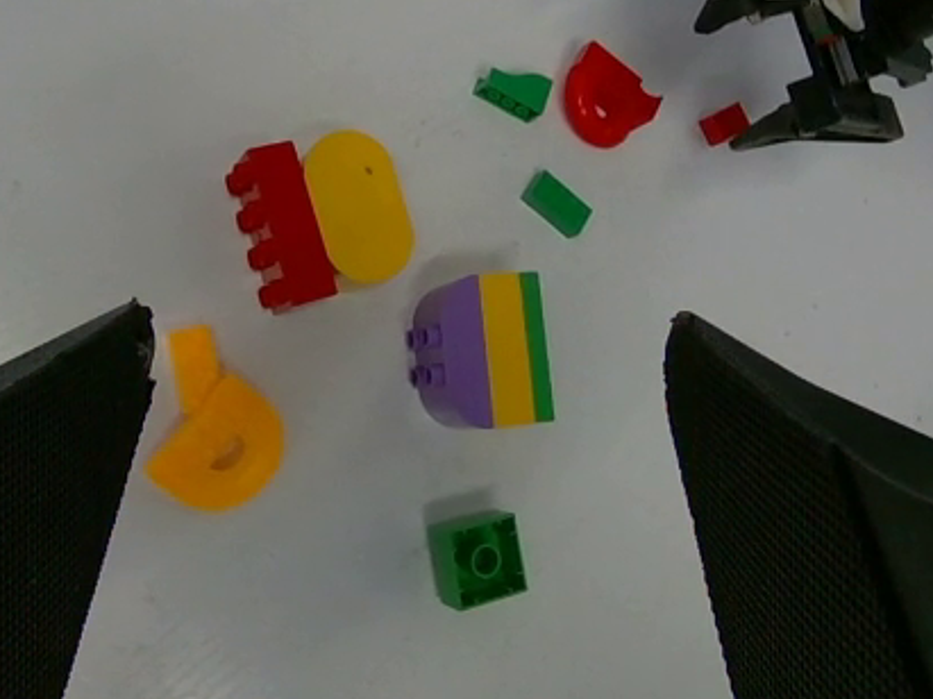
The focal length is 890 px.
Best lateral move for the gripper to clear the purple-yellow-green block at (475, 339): left.
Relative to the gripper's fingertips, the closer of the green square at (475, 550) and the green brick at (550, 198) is the green square.
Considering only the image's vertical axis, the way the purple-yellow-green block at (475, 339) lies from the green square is up.
